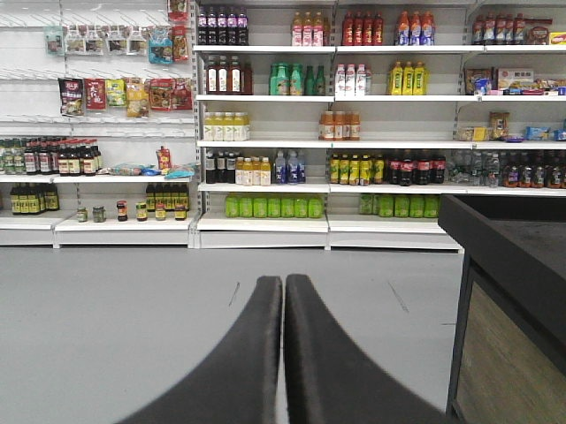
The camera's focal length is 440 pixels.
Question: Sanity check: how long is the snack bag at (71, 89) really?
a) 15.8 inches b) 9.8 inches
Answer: b

